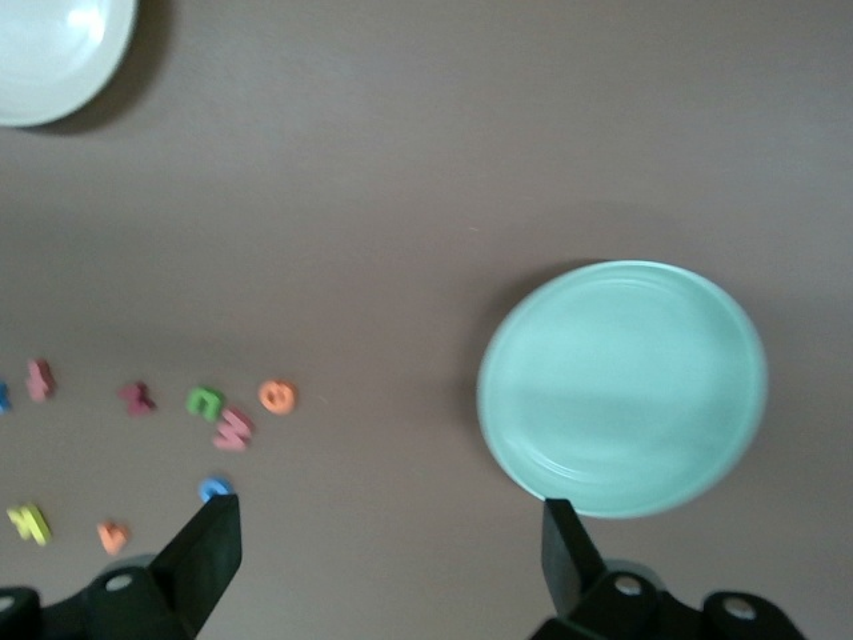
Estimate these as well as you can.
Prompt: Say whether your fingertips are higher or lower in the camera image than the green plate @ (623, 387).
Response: The fingertips are lower in the camera image.

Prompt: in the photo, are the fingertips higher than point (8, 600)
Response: Yes.

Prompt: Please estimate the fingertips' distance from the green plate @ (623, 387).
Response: About 10.7 in from the green plate @ (623, 387).

